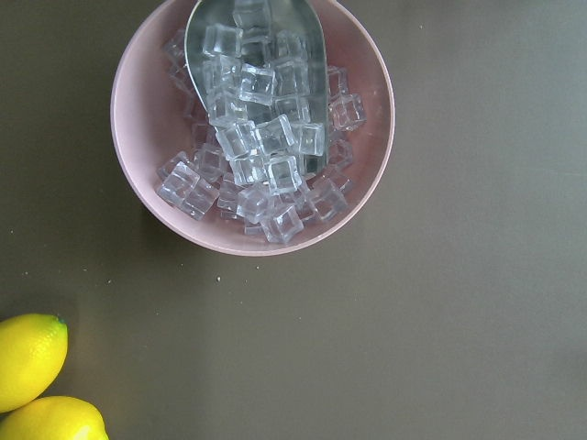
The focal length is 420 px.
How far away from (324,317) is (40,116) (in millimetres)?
317

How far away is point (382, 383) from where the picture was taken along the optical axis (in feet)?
1.31

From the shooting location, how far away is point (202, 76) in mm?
305

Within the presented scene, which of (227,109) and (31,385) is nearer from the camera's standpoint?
(227,109)

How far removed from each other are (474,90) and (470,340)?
23.9 centimetres

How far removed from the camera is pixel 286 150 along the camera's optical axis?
30.9 cm

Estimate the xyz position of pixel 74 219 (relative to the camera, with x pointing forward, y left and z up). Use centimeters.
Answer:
(38.4, 19.9, -0.1)

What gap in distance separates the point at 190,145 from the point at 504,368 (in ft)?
1.19

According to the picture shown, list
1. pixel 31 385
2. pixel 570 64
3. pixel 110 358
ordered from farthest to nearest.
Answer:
pixel 570 64, pixel 110 358, pixel 31 385

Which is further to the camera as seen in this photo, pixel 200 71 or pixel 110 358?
pixel 110 358

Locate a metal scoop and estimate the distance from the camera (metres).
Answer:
(206, 23), 0.296 metres

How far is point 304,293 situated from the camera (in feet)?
1.30

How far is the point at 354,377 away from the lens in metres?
0.40

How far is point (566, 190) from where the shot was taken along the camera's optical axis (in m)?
0.41

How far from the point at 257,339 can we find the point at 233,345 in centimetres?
2.2

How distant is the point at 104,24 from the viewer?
1.267 ft

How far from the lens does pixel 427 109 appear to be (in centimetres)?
40.2

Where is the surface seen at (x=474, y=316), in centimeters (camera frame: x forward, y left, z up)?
(40.5, -17.2, -9.4)
